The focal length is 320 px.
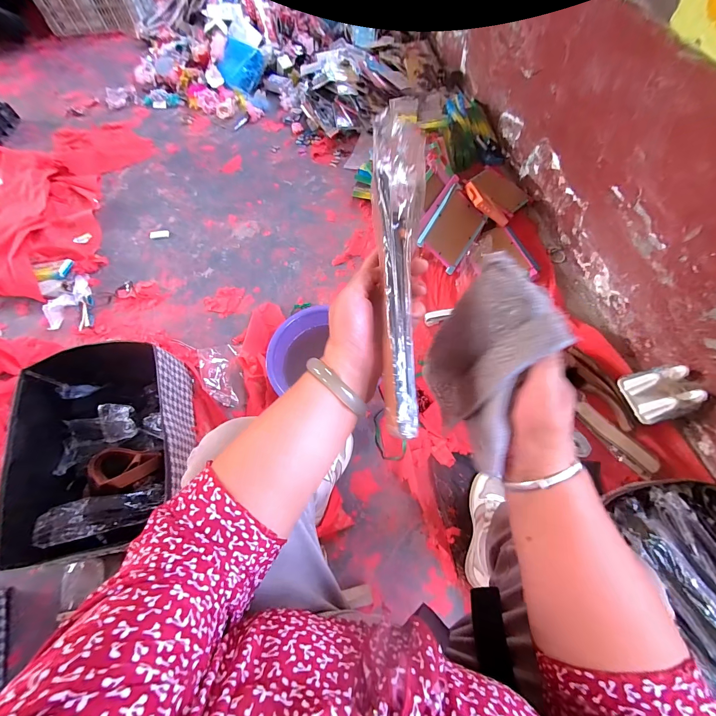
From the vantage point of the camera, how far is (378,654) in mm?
243

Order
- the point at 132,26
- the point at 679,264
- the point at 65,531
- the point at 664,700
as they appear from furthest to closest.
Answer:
the point at 132,26 → the point at 679,264 → the point at 65,531 → the point at 664,700

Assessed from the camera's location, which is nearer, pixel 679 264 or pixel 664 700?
pixel 664 700

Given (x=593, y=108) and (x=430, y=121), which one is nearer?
(x=593, y=108)

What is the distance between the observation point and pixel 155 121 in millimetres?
1374

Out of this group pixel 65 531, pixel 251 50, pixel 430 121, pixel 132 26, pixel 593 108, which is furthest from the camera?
pixel 132 26

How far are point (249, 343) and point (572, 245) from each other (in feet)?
3.44

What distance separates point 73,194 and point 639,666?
1.78m

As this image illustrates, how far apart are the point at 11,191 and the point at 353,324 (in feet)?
5.42

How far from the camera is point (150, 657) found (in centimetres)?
17.5

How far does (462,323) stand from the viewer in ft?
1.01

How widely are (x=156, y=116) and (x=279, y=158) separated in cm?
62.0

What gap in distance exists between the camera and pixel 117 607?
19.5 centimetres

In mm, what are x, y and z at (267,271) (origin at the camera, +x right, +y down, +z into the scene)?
(-300, -284, 1054)

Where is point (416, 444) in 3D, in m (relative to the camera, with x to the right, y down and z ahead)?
(0.147, 0.216, 0.802)

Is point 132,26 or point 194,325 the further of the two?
point 132,26

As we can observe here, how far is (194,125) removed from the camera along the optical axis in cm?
135.0

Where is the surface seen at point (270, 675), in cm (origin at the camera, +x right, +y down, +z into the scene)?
(-5.8, 21.0, 21.2)

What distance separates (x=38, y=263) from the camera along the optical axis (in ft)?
3.24

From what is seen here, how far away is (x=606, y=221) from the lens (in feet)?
2.94

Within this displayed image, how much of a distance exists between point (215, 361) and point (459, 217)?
85.2 centimetres

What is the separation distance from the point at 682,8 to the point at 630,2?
14.2 centimetres

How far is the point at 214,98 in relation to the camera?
54.34 inches
